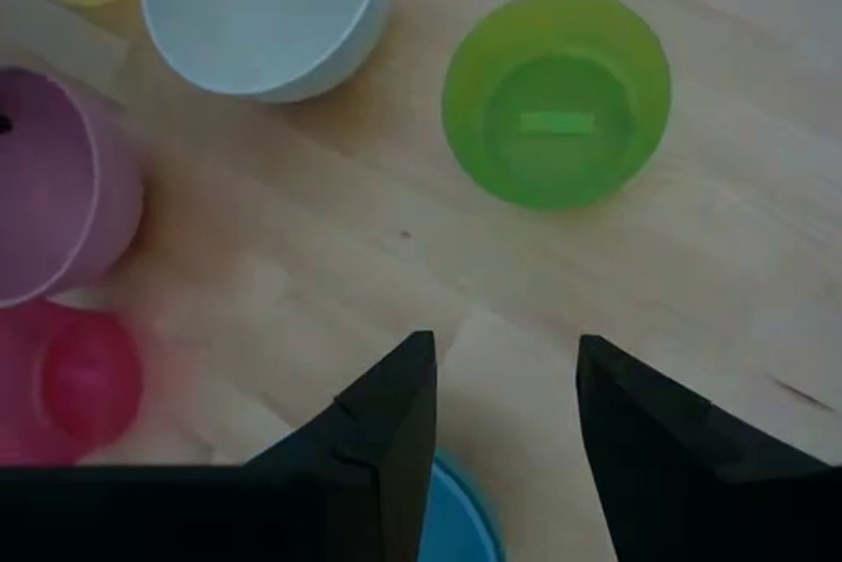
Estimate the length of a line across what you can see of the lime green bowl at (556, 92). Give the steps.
Actual size ≈ 12.2 cm
Opposite edges: (442, 99), (671, 99)
Apparent size = 671 - 442 = 229 px
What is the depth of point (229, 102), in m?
0.386
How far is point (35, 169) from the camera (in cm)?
37.9
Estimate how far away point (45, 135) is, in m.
0.374
